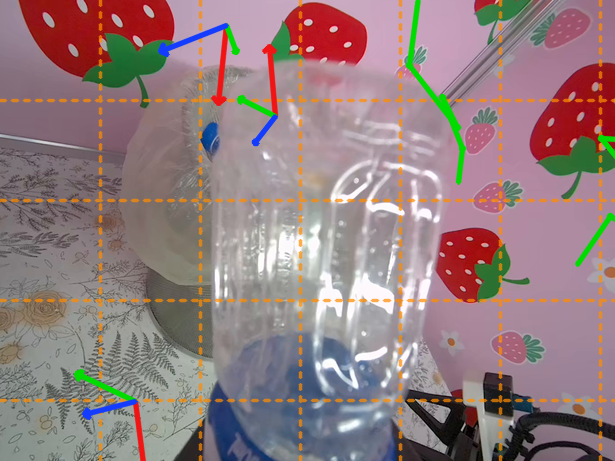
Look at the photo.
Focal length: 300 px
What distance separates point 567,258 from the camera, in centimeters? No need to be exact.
61 cm

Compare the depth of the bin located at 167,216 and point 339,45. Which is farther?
Point 339,45

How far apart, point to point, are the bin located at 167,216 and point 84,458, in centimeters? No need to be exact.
29 cm

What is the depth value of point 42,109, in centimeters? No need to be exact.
45 cm

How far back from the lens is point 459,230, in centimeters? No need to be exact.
77 cm

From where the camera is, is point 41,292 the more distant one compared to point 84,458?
Yes

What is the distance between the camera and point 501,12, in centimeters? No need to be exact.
66 cm

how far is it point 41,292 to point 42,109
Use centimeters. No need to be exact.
26 cm

